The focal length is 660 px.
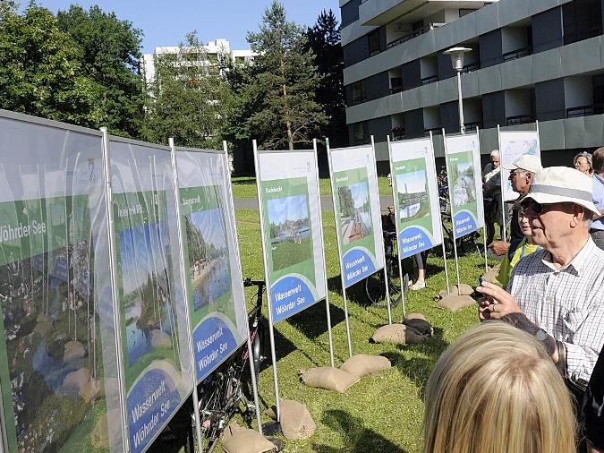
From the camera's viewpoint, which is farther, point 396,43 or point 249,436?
point 396,43

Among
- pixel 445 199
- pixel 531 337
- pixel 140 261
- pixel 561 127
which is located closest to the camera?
pixel 531 337

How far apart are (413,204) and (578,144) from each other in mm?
21764

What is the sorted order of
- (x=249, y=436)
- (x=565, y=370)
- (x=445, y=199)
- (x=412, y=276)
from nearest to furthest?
(x=565, y=370)
(x=249, y=436)
(x=412, y=276)
(x=445, y=199)

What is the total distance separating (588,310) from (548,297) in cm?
21

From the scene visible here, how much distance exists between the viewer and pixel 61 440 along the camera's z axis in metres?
2.41

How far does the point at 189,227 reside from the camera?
437 cm

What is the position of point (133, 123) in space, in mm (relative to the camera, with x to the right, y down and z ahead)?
(-14035, -8566, 55832)

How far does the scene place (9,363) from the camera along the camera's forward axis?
207cm

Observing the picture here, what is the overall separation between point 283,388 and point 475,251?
8.02 metres

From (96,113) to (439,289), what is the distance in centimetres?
3260

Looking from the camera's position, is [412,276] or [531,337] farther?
[412,276]

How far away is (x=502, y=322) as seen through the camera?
1.96 metres

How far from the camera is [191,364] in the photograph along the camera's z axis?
4128 mm

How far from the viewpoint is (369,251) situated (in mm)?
7933

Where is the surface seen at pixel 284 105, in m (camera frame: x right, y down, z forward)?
(-1.49, -10.18, 55.49)

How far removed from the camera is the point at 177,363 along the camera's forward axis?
3909mm

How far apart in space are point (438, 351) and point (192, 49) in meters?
43.4

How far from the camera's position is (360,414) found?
19.1ft

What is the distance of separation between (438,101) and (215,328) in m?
36.0

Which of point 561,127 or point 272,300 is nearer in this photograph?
point 272,300

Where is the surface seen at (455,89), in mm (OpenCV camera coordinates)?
(8682, -7748, 36870)

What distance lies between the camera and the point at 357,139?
167ft
